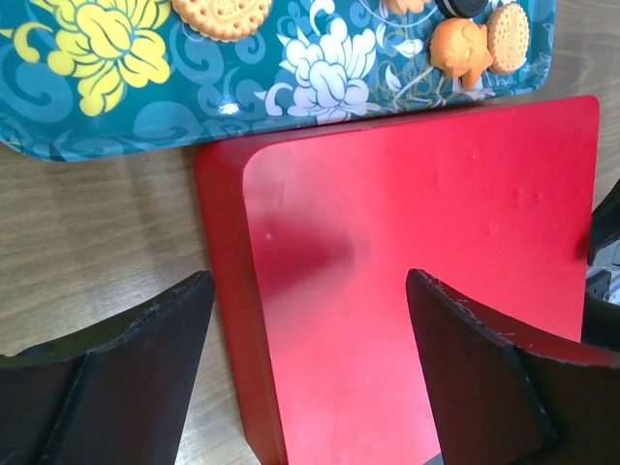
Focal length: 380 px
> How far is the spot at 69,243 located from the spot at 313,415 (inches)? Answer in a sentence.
The distance of the spot at 69,243 from the spot at 313,415 is about 5 in.
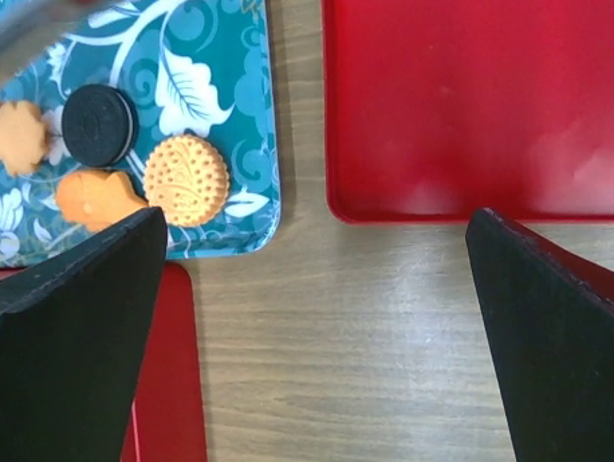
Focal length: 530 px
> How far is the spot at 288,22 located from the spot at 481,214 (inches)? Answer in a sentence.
The distance of the spot at 288,22 from the spot at 481,214 is about 6 in.
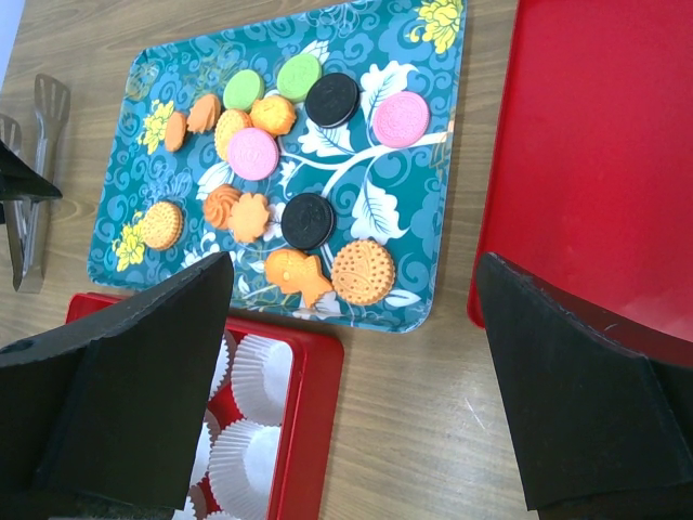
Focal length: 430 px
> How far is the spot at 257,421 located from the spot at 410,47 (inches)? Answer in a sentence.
The distance of the spot at 257,421 from the spot at 410,47 is about 12 in.
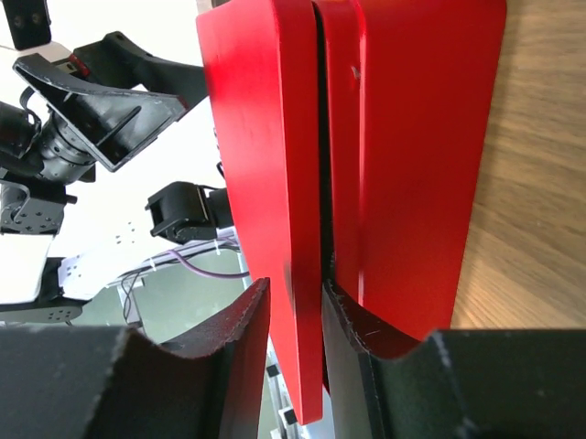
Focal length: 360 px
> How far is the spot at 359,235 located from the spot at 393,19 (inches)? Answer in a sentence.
The distance of the spot at 359,235 from the spot at 393,19 is about 3 in.
